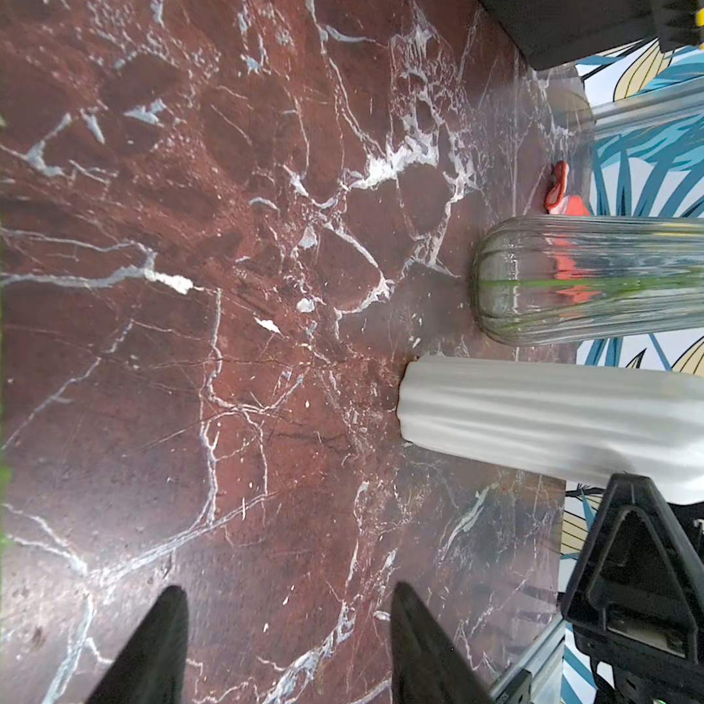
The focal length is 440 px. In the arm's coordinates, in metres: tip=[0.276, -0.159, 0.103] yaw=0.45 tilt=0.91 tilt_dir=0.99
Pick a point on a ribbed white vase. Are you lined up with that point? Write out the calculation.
Ribbed white vase: pixel (574, 423)
Going straight down, the gripper lands at: (101, 498)
Gap right in the image: about 0.194 m
Gap up in the image: about 0.010 m
Image right, in the arm's axes = (cos(yaw), sin(yaw)) = (cos(0.45), sin(0.45)) = (0.900, 0.435)
Image up, in the arm's axes = (-sin(yaw), cos(yaw)) = (-0.435, 0.900)
Move = gap right * image right + gap up * image up = 0.194 * (0.900, 0.435) + 0.010 * (-0.435, 0.900) = (0.170, 0.093) m
New position = tip + move = (0.276, -0.159) + (0.170, 0.093) = (0.446, -0.066) m
Distance to move = sqrt(0.170^2 + 0.093^2) = 0.194 m
Lined up (within 0.02 m)? 0.194 >= 0.02, so no
